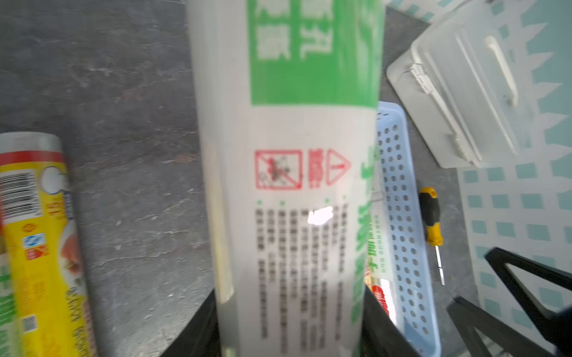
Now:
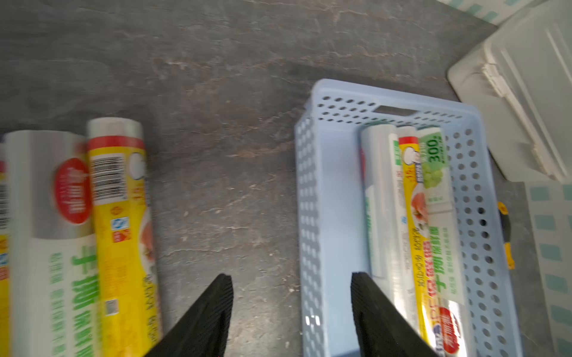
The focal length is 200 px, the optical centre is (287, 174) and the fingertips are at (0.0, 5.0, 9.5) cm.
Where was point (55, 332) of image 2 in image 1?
out of view
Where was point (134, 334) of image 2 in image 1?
[57, 347]
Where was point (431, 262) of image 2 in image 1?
[366, 247]
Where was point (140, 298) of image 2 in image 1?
[63, 311]
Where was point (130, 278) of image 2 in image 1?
[49, 293]
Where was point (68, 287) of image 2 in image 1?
out of view
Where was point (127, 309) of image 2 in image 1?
[48, 324]
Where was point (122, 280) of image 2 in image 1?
[40, 296]
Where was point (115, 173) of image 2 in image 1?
[25, 190]
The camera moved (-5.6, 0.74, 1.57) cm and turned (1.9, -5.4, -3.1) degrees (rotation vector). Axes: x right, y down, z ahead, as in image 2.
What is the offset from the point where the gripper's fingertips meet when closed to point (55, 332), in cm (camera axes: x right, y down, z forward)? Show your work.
Same point in image 1: out of view, so can't triangulate
Depth ≈ 14.3 cm
Right of the camera ≈ -16.6 cm
Down from the camera ≈ 10.6 cm
Offset = (right, down, depth) - fingertips = (-16.6, 10.6, 14.3) - (0.0, 5.0, 9.5) = (-16.6, 5.6, 4.8) cm
Between the fingers? no
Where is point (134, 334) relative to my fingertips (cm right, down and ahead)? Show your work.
Same point in image 1: (57, 347)
Lens distortion: small
With the camera's turn undone = (57, 347) rotated by (-1.9, 5.4, 3.1) degrees = (83, 330)
Parallax in x = 83 - 134 = -51 px
Pixels from centre = 83 - 287 = -204 px
Depth = (focal length * move right - pixels from centre * move ahead) / parallax = (200 * (-5.6) - (-204) * 1.57) / (-51) = (-1120 - (-320.28)) / (-51) = -799.72 / (-51) = 15.7 cm
Right of the camera ≈ -12.1 cm
Down from the camera ≈ 11.8 cm
Offset = (right, down, depth) - fingertips = (-12.1, 11.8, 15.7) - (0.0, 5.0, 9.5) = (-12.1, 6.8, 6.2) cm
Between the fingers? no
